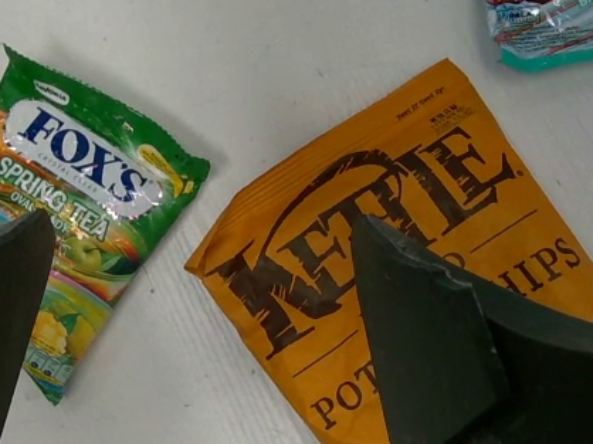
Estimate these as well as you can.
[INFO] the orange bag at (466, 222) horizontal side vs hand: right
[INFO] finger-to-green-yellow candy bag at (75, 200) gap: 17 cm
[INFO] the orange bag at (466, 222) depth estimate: 25 cm
